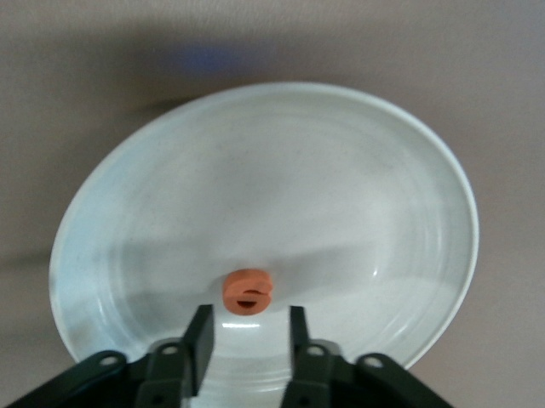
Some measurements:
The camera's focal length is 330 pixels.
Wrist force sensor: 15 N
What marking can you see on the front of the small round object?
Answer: Dark, slot-like curved marks
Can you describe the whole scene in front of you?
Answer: A large, glossy whitish plate or shallow bowl sits on a plain greyish-beige surface. A small, round orange object rests in it, and my two black gripper fingers reach in from the bottom of the view.
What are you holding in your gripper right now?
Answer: Nothing, the fingers are open
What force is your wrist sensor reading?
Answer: My wrist force sensor reads 15 N.
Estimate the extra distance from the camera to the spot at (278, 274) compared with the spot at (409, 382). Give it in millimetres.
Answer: 77 mm.
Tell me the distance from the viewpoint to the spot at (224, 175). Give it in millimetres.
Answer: 146 mm.
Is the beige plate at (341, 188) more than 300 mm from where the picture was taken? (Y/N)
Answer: N.
